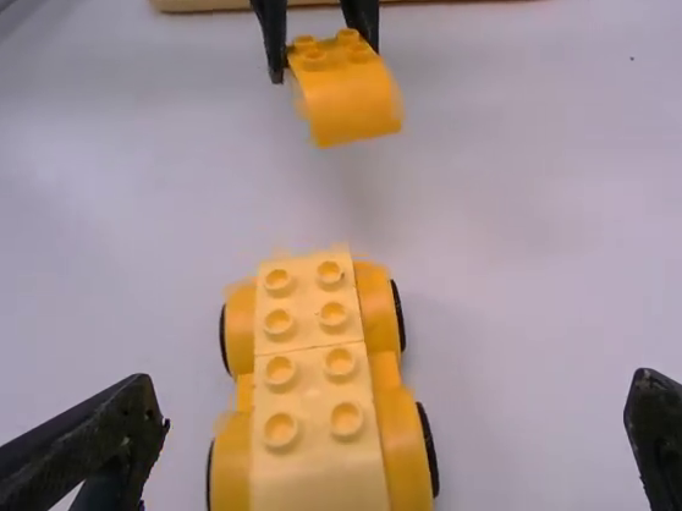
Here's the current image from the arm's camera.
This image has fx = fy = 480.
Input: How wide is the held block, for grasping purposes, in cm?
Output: 3.3
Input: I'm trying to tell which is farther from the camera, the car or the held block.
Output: held block
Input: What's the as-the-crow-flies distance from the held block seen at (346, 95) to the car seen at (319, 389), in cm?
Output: 9.6
